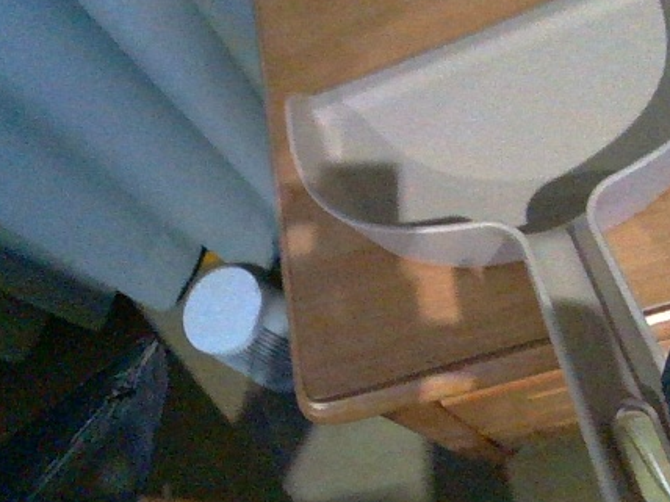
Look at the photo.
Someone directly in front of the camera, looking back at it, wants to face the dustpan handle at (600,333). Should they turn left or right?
Left
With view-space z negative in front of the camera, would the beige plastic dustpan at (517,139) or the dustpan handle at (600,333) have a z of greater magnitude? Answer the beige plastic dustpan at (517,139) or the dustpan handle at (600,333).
The beige plastic dustpan
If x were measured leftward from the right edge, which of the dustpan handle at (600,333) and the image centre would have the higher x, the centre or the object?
The centre
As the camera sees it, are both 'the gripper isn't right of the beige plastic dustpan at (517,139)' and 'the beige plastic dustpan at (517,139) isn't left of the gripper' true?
Yes
